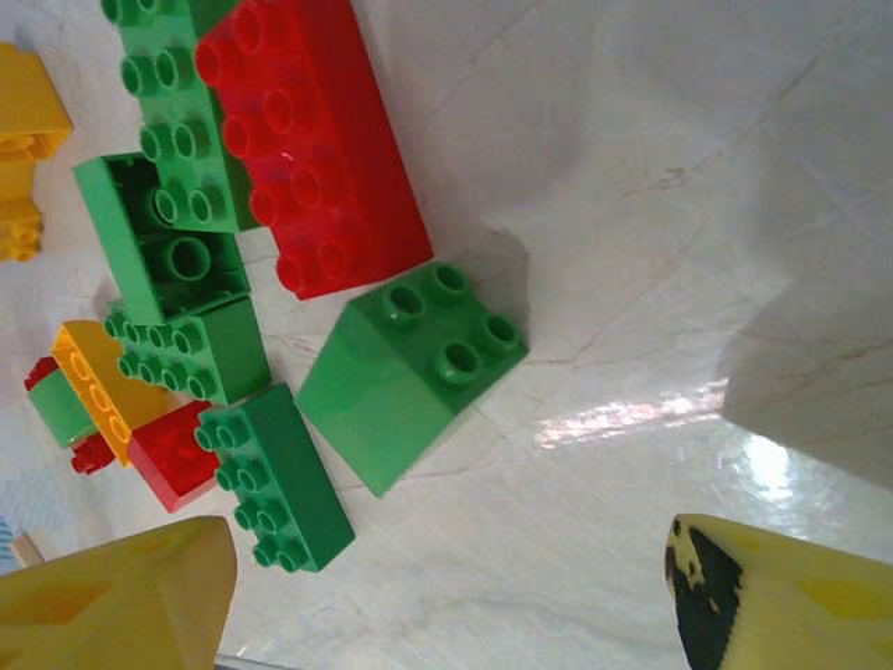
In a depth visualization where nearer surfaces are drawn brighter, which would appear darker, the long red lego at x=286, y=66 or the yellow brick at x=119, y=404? The yellow brick
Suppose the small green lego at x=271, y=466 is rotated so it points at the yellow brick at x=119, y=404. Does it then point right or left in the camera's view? Left
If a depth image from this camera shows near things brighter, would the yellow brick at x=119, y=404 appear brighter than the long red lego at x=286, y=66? No
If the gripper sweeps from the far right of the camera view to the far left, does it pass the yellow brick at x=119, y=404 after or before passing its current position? After
